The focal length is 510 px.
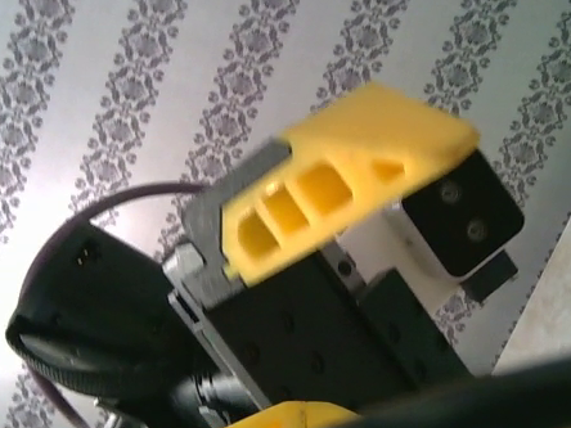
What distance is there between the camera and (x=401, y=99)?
116 mm

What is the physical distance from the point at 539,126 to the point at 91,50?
0.621m

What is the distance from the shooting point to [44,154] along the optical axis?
0.719 m

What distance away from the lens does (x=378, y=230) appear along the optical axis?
0.200 meters

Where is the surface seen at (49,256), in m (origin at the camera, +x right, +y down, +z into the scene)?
(-0.091, 0.017, 0.198)

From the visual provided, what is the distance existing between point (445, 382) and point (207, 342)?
82mm

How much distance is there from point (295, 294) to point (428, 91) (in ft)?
1.975

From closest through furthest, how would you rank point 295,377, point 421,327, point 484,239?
1. point 295,377
2. point 421,327
3. point 484,239

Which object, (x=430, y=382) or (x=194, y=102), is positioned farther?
(x=194, y=102)

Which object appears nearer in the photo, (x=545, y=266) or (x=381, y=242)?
(x=381, y=242)

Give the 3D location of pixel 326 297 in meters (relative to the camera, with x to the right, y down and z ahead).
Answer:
(0.013, 0.027, 0.162)

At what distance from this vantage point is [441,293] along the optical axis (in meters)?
0.202

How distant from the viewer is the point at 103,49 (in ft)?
2.273

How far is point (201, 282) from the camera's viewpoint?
0.137m

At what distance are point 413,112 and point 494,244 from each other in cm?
10.4

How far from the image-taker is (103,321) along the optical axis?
20.0cm

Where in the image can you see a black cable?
[511, 405]

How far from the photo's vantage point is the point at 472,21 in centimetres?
67.6
